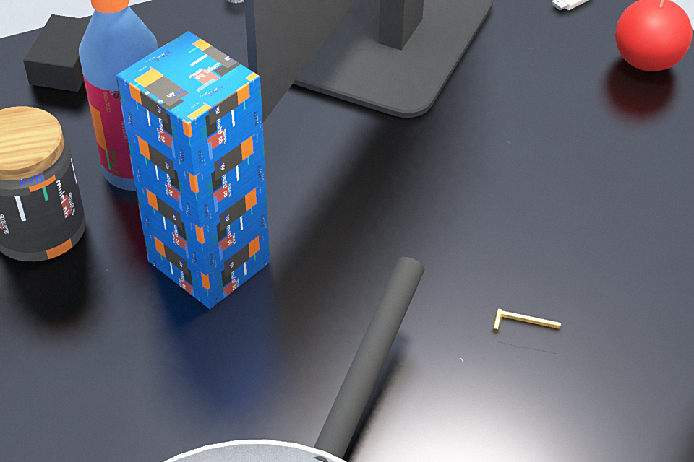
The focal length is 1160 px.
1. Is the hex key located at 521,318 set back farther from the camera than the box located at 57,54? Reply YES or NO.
NO.
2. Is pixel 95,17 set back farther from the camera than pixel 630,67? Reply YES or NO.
NO.
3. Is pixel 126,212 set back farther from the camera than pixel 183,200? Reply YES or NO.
YES.
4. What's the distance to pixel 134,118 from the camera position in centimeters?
That's 83.7 cm.
